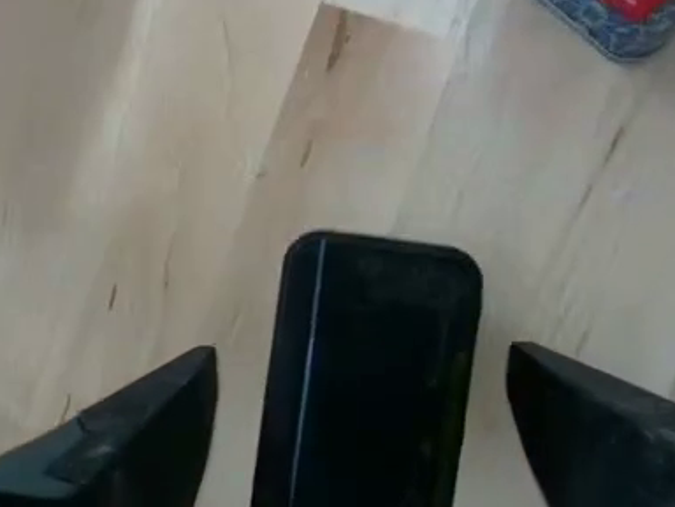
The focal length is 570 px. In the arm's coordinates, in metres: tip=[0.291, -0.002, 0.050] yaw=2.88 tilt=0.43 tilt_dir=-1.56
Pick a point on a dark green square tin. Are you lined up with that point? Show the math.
Dark green square tin: at (380, 426)
Going straight down, the gripper lands at: (357, 371)
Gap right in the picture ~ 0.003 m
Gap up in the picture ~ -0.005 m
Picture right, in the arm's axes = (cos(yaw), sin(yaw)) = (cos(2.88), sin(2.88)) = (-0.966, 0.259)
Picture up, in the arm's axes = (-sin(yaw), cos(yaw)) = (-0.259, -0.966)
Move = gap right * picture right + gap up * picture up = 0.003 * (-0.966, 0.259) + (-0.005) * (-0.259, -0.966) = (-0.002, 0.006) m
Target = tip + move = (0.291, -0.002) + (-0.002, 0.006) = (0.289, 0.004) m
Length of the move = sqrt((-0.002)**2 + 0.006**2) = 0.006 m
Lined up (within 0.02 m)? 0.006 < 0.02, so yes
